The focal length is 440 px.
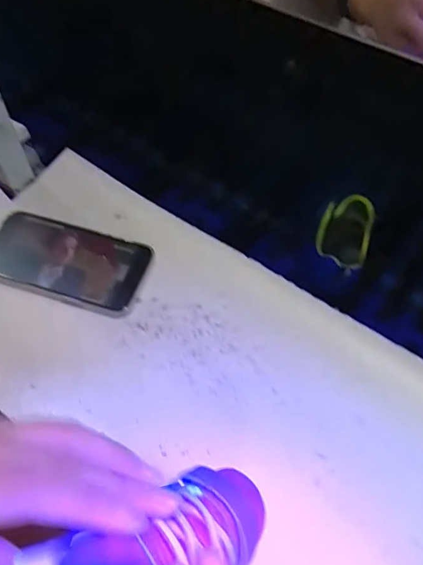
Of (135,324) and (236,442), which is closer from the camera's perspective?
(236,442)

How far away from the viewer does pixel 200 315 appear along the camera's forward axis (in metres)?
0.41

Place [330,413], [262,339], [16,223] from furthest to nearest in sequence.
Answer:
[16,223] → [262,339] → [330,413]

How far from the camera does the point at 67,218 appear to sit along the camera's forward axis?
45.9 cm

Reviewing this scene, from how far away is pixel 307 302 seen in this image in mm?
423

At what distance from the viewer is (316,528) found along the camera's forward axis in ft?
1.04

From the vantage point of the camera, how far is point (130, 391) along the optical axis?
1.207ft

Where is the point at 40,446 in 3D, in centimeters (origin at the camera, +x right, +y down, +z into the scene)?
(-8.4, 8.0, 21.3)

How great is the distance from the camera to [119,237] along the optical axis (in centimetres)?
45.2

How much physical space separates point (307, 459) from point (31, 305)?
278 mm

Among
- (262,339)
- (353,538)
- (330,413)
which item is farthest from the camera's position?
(262,339)

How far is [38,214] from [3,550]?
34.1 centimetres

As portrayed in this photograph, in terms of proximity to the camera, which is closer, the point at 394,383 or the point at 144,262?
the point at 394,383

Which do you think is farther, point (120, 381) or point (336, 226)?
point (336, 226)

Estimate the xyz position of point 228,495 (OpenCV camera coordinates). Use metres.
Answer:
(0.009, 0.117, 0.240)

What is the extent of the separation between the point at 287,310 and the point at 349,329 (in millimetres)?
58

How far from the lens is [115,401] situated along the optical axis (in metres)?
0.36

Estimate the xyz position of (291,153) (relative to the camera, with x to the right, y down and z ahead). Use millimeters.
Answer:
(167, -270, 933)

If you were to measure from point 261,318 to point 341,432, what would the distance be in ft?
0.39

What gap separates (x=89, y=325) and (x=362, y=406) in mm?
245

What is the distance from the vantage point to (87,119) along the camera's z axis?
677 millimetres

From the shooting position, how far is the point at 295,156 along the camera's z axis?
0.94m

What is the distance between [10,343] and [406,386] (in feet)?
1.13
